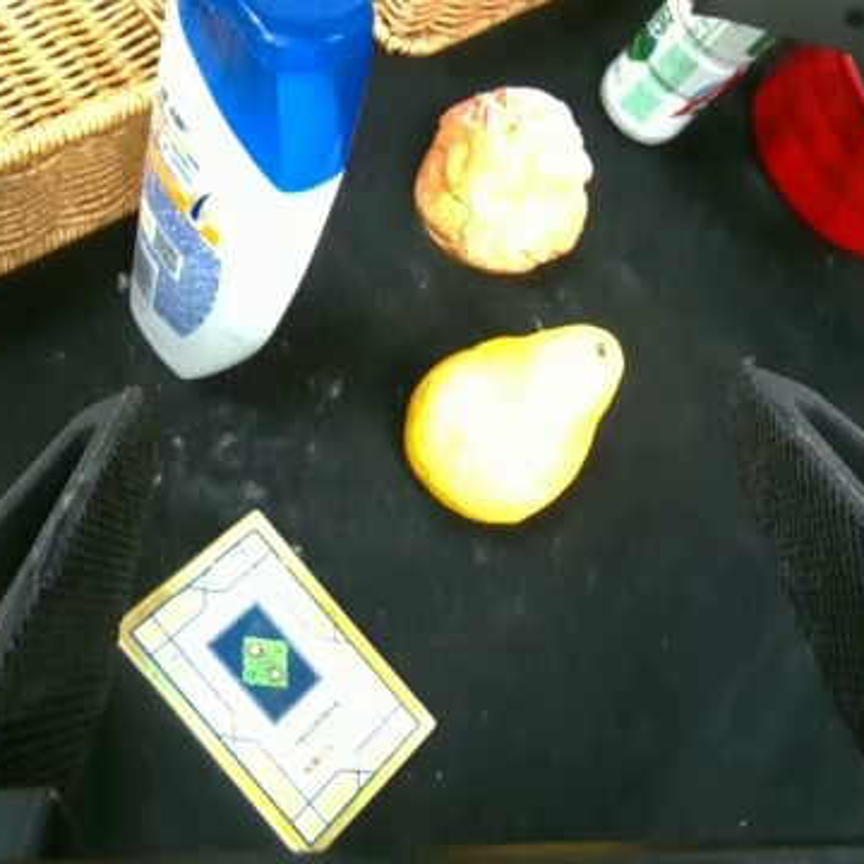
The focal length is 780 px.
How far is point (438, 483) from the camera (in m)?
0.291
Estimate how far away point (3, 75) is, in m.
0.294
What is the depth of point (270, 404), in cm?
29.9
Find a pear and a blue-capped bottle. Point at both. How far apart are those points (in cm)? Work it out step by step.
Pear: pixel (512, 404), depth ≈ 27.0 cm
Blue-capped bottle: pixel (265, 58), depth ≈ 15.1 cm
Difference across the image ≈ 9.4 cm
Depth difference = 27.0 - 15.1 = 11.9 cm
Distance = √(difference across the image² + depth difference²) = √(9.4² + 11.9²) = 15.2 cm
